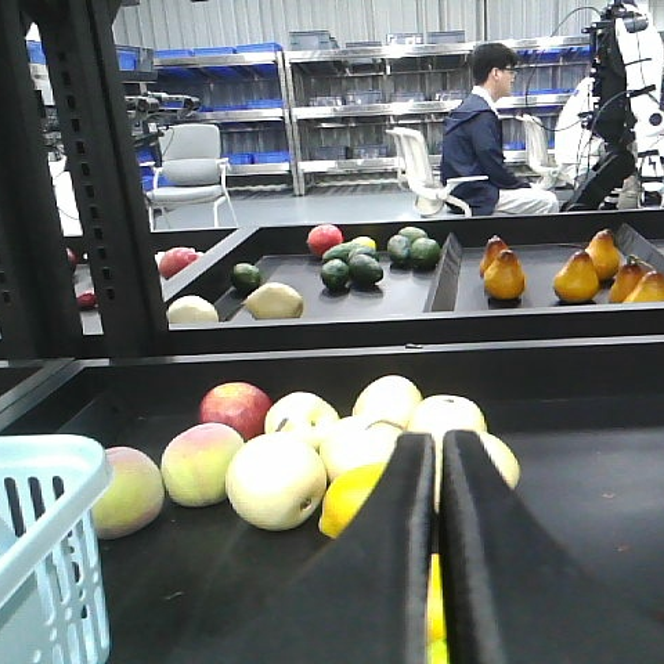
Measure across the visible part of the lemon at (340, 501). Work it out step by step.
Real size: about 6.5 cm
Endpoints: (321, 530), (367, 464)
Size in the image = sqrt((367 - 321)^2 + (530 - 464)^2) = 80 px
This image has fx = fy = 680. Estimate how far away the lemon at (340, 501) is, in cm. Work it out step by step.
Distance from the camera = focal length * real size / size in the image = 680 * 6.5 / 80 = 55.2 cm
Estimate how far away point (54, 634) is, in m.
0.398
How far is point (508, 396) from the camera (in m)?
0.837
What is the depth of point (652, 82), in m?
2.196
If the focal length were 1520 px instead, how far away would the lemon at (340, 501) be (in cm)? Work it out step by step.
Distance from the camera = focal length * real size / size in the image = 1520 * 6.5 / 80 = 123.5 cm
